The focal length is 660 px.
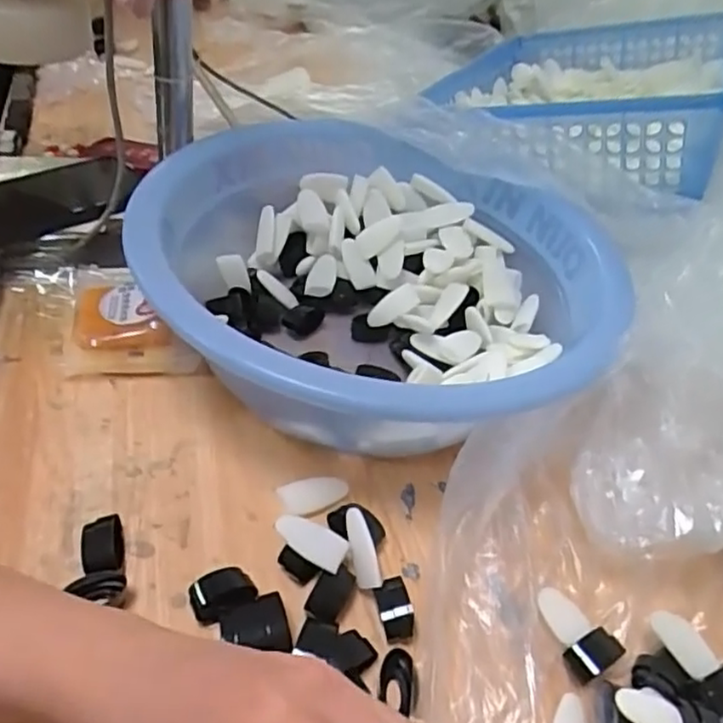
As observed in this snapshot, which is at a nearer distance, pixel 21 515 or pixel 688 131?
pixel 21 515

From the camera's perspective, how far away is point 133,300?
48.4cm

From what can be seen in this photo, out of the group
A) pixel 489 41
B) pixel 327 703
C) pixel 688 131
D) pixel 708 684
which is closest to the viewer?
pixel 327 703

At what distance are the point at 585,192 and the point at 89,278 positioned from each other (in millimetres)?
427

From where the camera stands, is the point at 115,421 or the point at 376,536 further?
the point at 115,421

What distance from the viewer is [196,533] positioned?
396 mm

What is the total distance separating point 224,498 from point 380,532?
0.329 ft

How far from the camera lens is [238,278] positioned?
539 millimetres

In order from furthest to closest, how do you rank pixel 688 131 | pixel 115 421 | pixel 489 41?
pixel 489 41 → pixel 688 131 → pixel 115 421

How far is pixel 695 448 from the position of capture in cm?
40.9

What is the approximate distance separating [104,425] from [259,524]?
0.425 feet

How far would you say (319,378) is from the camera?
348mm

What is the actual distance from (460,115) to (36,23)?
0.338 meters

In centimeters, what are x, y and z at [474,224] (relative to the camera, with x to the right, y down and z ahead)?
(9.9, -12.0, 58.4)

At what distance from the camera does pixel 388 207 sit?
59.5 centimetres

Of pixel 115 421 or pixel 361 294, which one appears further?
pixel 361 294

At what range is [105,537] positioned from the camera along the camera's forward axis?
372mm

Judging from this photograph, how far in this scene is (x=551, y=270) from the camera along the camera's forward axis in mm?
552

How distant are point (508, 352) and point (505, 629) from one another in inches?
7.96

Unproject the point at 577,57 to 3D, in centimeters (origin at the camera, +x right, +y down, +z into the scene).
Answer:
(31.8, -44.8, 97.8)

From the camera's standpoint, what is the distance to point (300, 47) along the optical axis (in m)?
0.923

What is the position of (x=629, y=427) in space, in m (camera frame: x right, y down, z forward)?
(0.176, 0.043, 0.435)

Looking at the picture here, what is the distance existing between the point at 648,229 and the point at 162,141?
0.410 m
